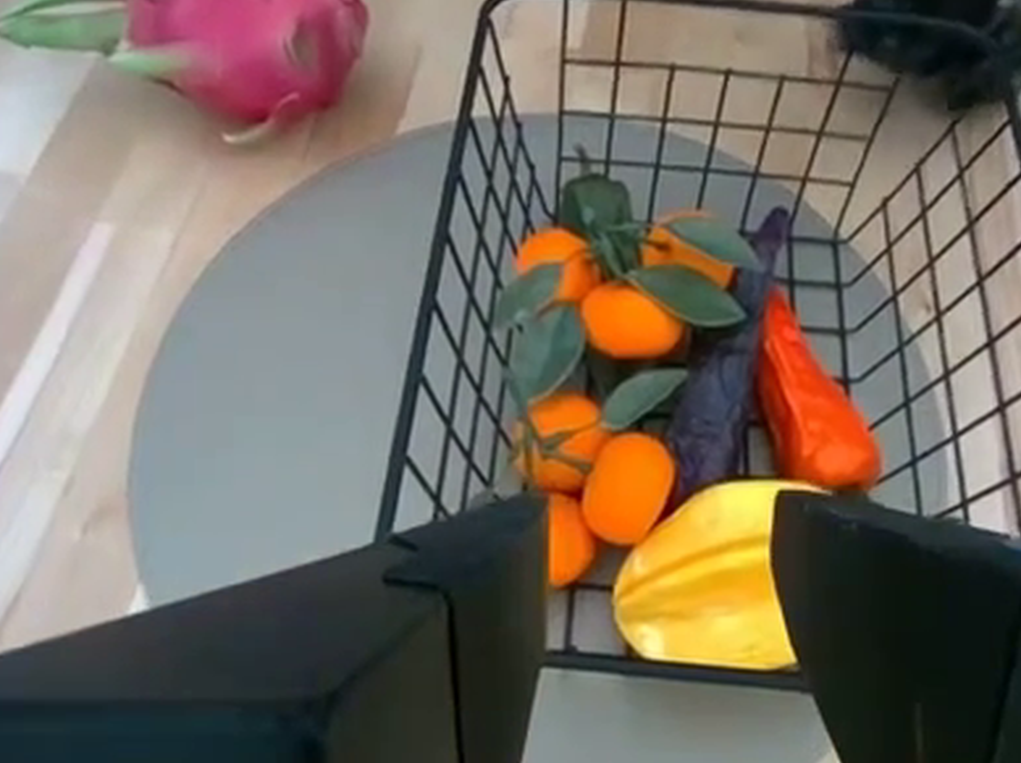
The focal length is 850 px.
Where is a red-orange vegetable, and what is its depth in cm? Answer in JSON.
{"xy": [817, 426], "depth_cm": 36.5}
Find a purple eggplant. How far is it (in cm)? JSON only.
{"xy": [717, 394], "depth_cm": 37.2}
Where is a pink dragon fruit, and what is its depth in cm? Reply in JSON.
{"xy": [234, 22], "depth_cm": 44.6}
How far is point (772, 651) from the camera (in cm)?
30.5
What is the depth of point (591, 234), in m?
0.429
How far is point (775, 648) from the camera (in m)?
0.305
